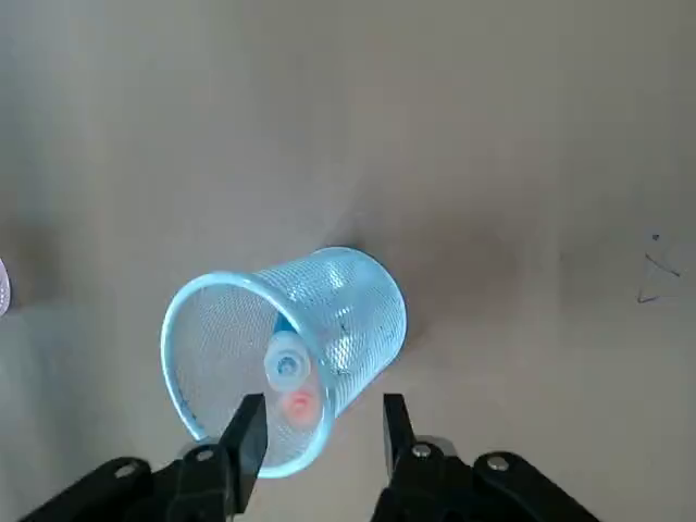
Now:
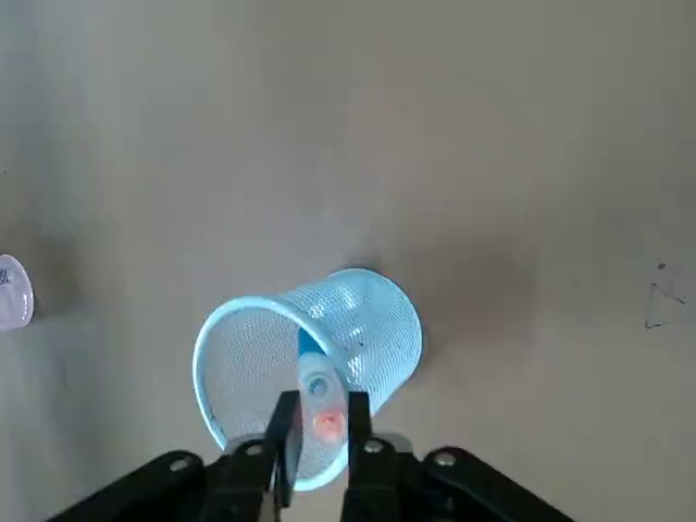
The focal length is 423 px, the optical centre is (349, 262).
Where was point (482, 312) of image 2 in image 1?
[468, 292]
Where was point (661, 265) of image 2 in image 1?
[654, 237]
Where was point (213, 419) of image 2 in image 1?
[184, 404]
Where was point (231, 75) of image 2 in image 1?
[208, 50]
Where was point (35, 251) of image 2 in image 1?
[13, 241]
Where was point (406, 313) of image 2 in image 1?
[390, 294]
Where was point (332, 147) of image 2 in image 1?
[311, 122]
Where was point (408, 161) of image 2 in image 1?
[390, 134]
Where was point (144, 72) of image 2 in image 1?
[119, 50]
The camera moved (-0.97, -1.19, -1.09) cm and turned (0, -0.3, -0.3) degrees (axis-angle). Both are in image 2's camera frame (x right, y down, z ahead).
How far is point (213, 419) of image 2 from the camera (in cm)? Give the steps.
In image 1: (184, 404)
Lens distortion: small
Corrected for the turn = (184, 404) rotated by (0, 0.3, 0.3) degrees = (186, 403)
Parallax in x = 186 - 213 = -27 px
Pixels from centre = 186 - 349 = -163 px
Depth = (focal length * move right - pixels from centre * move ahead) / parallax = (423 * (-0.97) - (-163) * (-1.09)) / (-27) = (-410.31 - 177.67) / (-27) = -587.98 / (-27) = 21.8 cm
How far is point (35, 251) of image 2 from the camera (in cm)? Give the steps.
In image 1: (13, 241)
Lens distortion: small
Corrected for the turn = (13, 241) rotated by (0, 0.3, 0.3) degrees = (17, 239)
Parallax in x = 17 - 35 = -18 px
Pixels from centre = 17 - 349 = -332 px
Depth = (focal length * move right - pixels from centre * move ahead) / parallax = (423 * (-0.97) - (-332) * (-1.09)) / (-18) = (-410.31 - 361.88) / (-18) = -772.19 / (-18) = 42.9 cm
